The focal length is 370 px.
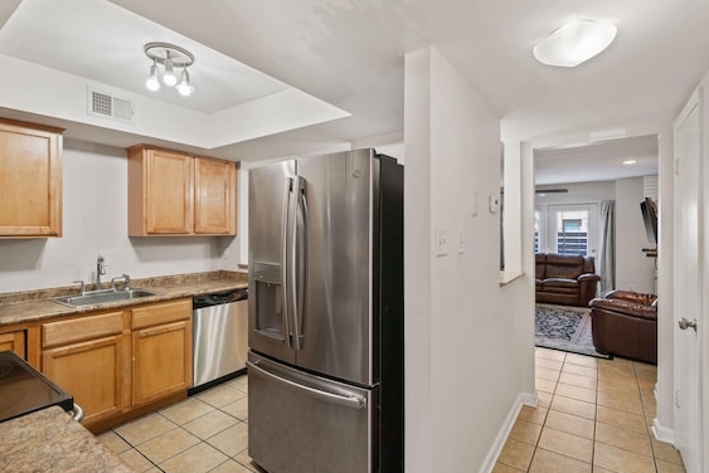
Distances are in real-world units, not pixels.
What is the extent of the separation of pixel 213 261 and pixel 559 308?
5.74 m

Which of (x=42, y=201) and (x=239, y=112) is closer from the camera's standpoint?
(x=42, y=201)

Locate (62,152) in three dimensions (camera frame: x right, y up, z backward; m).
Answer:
(-2.15, 0.62, -2.73)

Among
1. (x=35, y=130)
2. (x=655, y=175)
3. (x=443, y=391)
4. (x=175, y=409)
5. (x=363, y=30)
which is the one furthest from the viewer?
(x=655, y=175)

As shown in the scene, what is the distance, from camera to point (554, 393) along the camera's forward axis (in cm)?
329

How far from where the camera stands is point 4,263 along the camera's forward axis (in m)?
2.71

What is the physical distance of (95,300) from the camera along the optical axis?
10.1ft

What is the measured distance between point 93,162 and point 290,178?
7.41ft

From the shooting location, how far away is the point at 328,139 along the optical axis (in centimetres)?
301

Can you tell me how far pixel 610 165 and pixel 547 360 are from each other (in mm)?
3074

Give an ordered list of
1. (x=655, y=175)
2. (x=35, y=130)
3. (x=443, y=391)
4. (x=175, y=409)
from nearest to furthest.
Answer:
(x=443, y=391), (x=35, y=130), (x=175, y=409), (x=655, y=175)

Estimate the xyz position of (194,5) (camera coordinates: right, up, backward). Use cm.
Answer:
(-54, 78, -124)

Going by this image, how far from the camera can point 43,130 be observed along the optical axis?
2.55 meters

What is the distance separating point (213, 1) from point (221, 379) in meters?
3.12

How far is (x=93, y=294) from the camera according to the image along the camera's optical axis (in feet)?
10.1

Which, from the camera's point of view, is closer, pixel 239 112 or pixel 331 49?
pixel 331 49

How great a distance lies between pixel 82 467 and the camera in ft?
2.74

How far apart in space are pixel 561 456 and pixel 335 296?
1.85 m

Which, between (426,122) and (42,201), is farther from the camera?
(42,201)

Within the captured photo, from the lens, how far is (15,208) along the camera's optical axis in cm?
247

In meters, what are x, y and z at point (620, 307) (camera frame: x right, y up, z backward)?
(2.84, -0.75, -4.01)

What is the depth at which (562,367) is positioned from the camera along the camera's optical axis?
3858mm

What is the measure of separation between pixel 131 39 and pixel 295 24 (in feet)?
4.15
